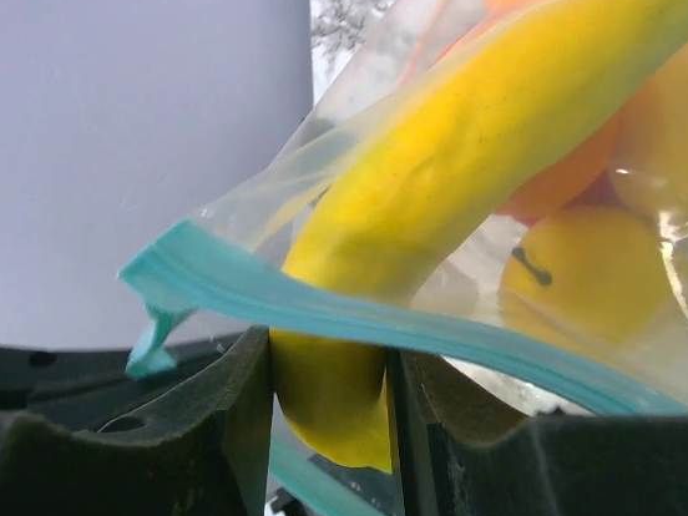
I'm wondering how far the spot at pixel [377, 151] is from the spot at pixel [30, 228]. [cm] Just the number. 52
Which one's nearer, the spot at pixel [131, 25] or the spot at pixel [252, 106]? spot at pixel [131, 25]
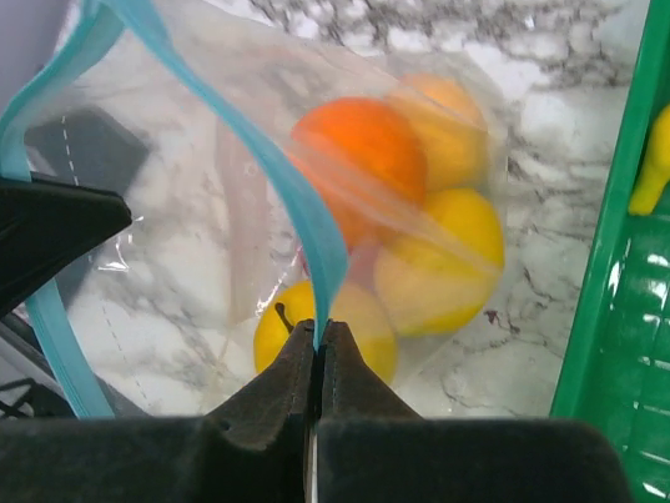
I'm wondering how far the spot at pixel [515, 36] is from the spot at pixel [356, 16]. [cm] Just the number. 12
Which one's nearer, the spot at pixel [356, 16] or the spot at pixel [542, 386]? spot at pixel [542, 386]
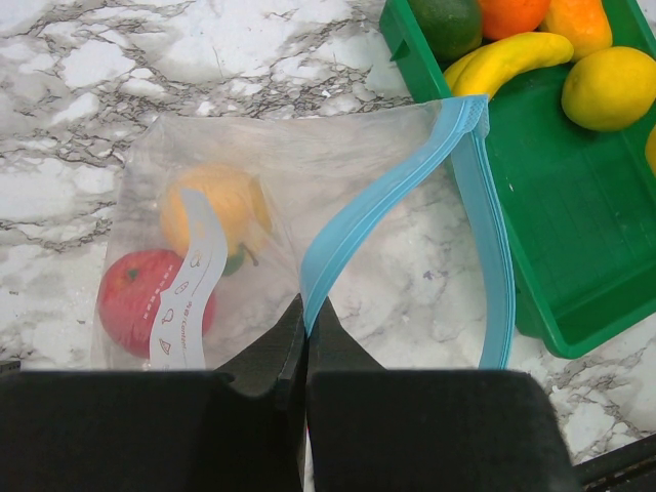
I'm wondering how far the spot at pixel [183, 66] is from the spot at pixel [103, 148]. [cm] Just the number. 10
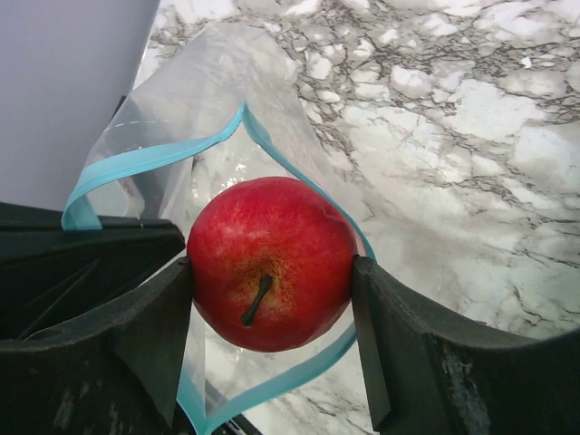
I'm wondering how far the spot at pixel [522, 197] is from the spot at pixel [14, 62]. [cm] Just the number. 58
